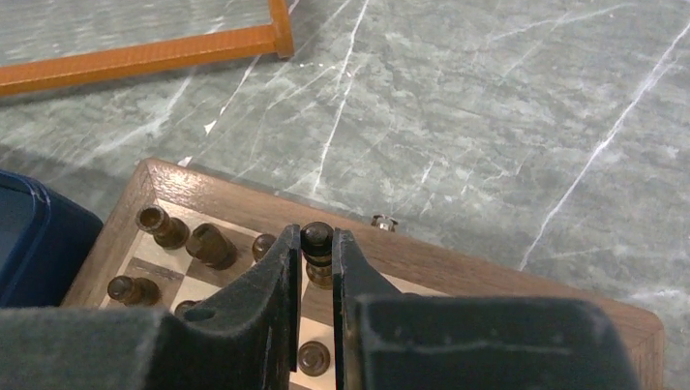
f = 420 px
Point <290, 7> is less than 20 cm from camera, true? Write 1 for yes and 0 for no.
Answer:
0
Tell me how far into the scene the small metal nut at <386, 220> sits, measured from the camera. I need it in cm.
Answer:
24 cm
From where the camera stands, is point <45, 37> or point <384, 363> closer?
Answer:
point <384, 363>
How far is point <285, 201> from where the picture was taken in cm?
Answer:
23 cm
